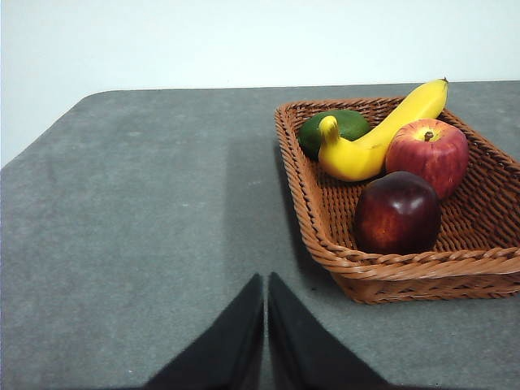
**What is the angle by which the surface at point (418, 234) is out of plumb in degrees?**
12

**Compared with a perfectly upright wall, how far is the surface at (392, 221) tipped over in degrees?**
23

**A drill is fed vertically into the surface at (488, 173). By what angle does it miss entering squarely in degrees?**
66

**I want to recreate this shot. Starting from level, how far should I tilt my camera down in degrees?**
33

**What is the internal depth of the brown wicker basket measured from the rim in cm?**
5.4

